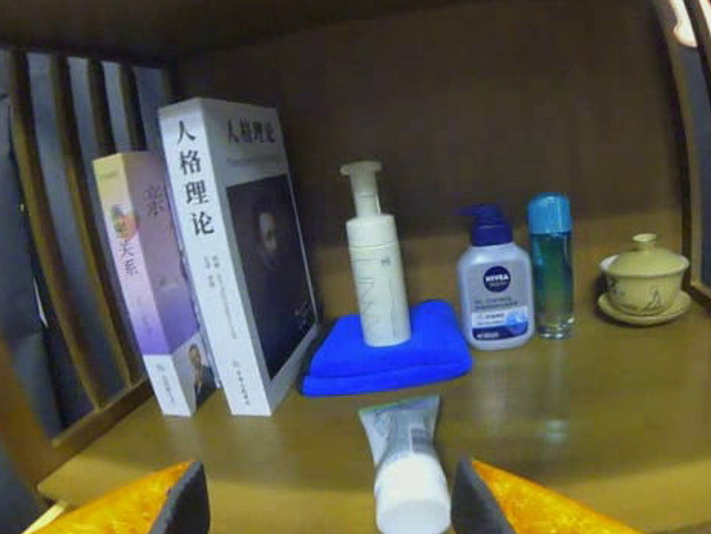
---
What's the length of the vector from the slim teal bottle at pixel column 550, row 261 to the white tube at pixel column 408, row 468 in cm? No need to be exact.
About 25 centimetres

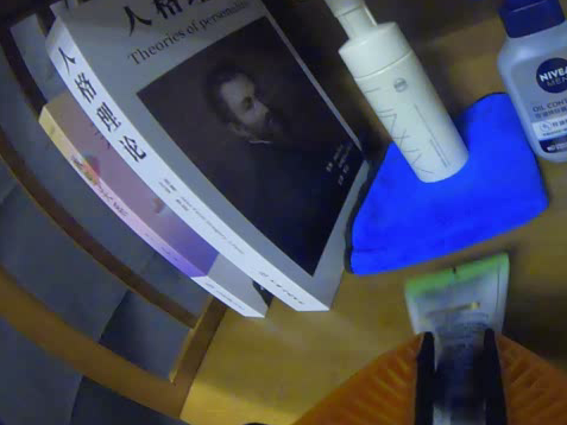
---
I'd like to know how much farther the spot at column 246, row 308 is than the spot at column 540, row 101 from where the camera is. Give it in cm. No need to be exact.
About 13 centimetres

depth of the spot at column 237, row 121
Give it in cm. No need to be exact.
About 24 centimetres

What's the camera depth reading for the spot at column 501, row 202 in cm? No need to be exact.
About 19 centimetres

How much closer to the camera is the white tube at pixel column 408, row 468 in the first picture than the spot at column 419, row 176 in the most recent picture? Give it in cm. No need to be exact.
3 centimetres

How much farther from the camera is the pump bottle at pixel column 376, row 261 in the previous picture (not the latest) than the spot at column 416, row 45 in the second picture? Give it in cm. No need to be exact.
14 centimetres

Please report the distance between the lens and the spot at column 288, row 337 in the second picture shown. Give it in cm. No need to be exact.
About 27 centimetres

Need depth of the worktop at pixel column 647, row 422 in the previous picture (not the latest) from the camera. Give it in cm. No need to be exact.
About 26 centimetres

